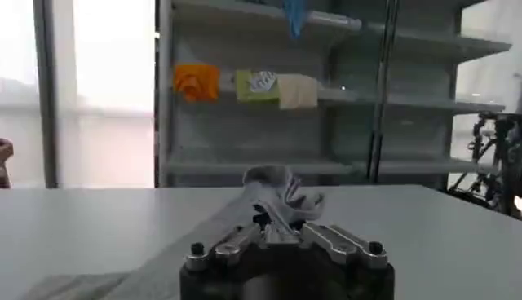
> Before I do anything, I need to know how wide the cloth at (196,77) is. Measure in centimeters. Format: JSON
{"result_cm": 17.8}
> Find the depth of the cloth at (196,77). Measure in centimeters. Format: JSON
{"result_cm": 109.8}
